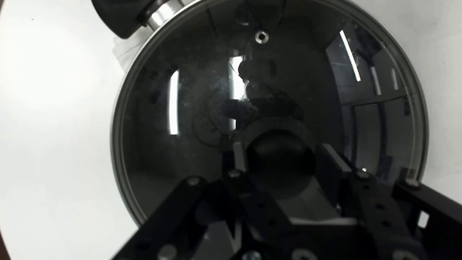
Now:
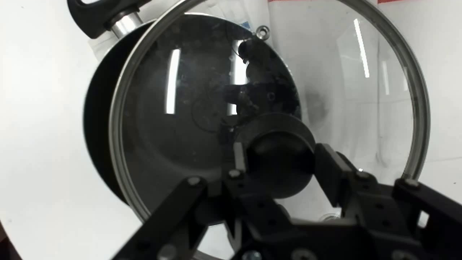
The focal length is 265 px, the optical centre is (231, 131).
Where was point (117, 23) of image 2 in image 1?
[153, 15]
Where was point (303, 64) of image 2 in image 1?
hidden
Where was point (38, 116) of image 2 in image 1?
[59, 148]
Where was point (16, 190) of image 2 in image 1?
[37, 241]
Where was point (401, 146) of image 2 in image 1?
out of view
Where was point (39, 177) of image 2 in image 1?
[63, 223]
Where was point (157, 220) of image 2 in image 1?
on the gripper
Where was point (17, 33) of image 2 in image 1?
[29, 52]
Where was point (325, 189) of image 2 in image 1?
on the gripper
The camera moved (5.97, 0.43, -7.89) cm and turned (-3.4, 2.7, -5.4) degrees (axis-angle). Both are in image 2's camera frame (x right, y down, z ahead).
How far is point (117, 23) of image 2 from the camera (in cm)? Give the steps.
In image 1: (153, 15)
Lens distortion: small
Without the rotation = (153, 15) rotated by (3.4, -2.7, 5.4) degrees = (149, -14)
Disparity in y = -14 - 23 = -37 px
Pixels from centre = -14 - 131 = -145 px
Depth = (focal length * move down - pixels from centre * move ahead) / disparity = (265 * 0.43 - (-145) * (-7.89)) / (-37) = (113.95 - 1144.05) / (-37) = -1030.1 / (-37) = 27.8 cm
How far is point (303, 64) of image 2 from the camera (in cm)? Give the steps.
In image 1: hidden, so can't triangulate
Depth ~ 37.6 cm
